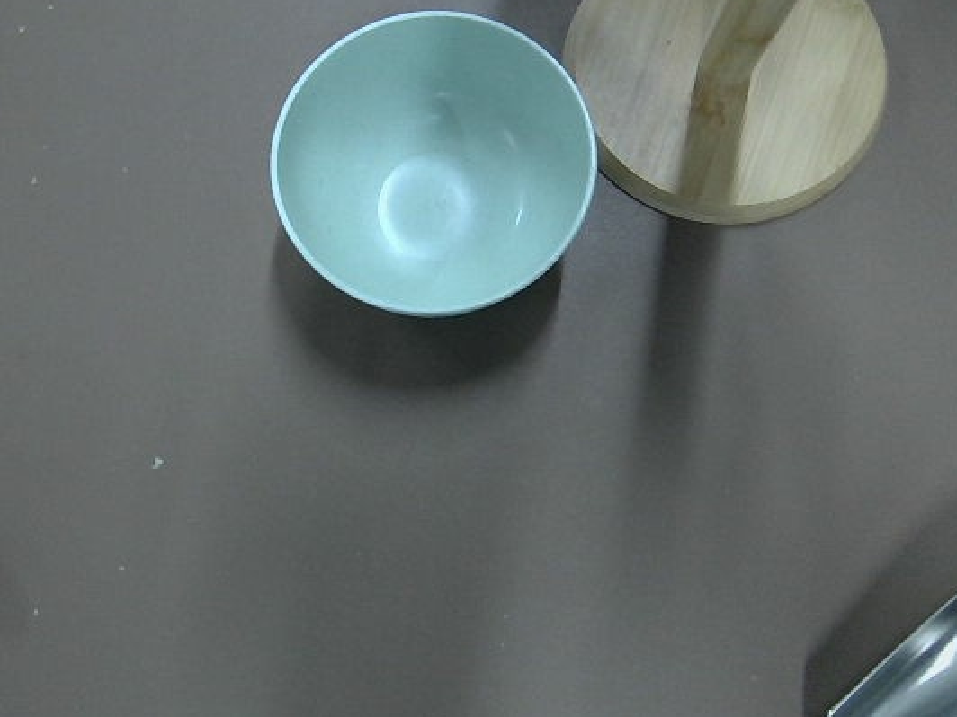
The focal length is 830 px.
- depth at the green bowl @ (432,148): 15.3 in
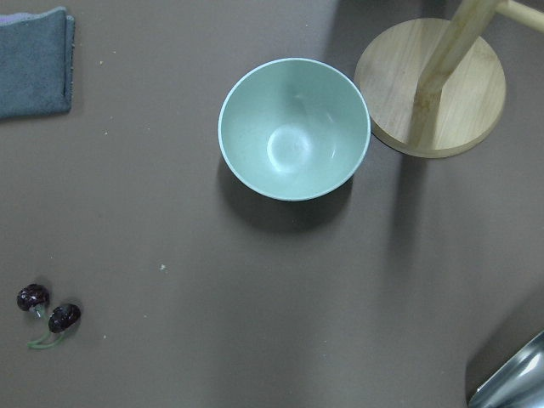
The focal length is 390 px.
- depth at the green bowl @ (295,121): 15.5 in
